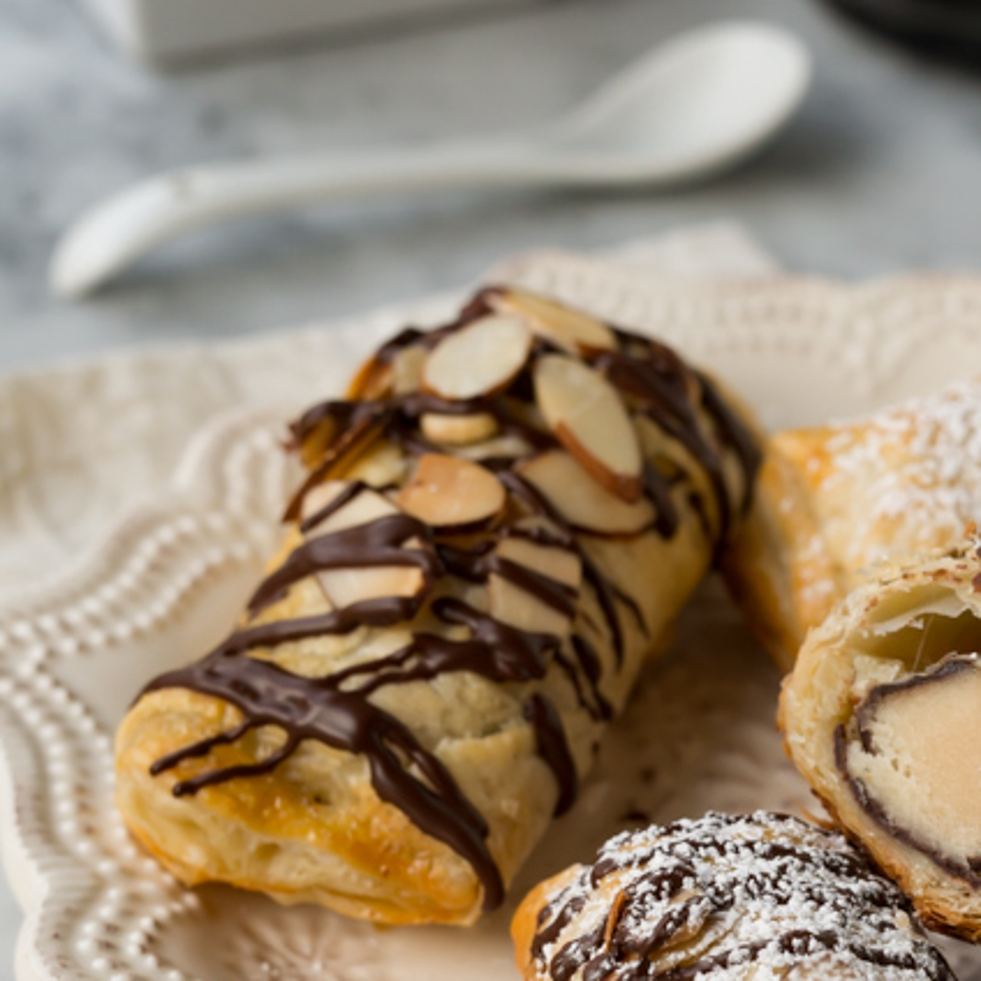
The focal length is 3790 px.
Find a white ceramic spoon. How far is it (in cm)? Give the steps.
Pixel: (584, 153)
Opposite edges: (56, 251), (806, 77)
Size in the image = √((806 - 56)² + (251 - 77)²) = 770 px
Actual size ≈ 11.3 cm
Depth = focal length · actual size / size in the image = 3790 · 11.3 / 770 = 55.6 cm
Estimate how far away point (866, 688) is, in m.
0.408
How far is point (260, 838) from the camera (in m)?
0.414
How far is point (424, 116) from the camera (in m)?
0.575
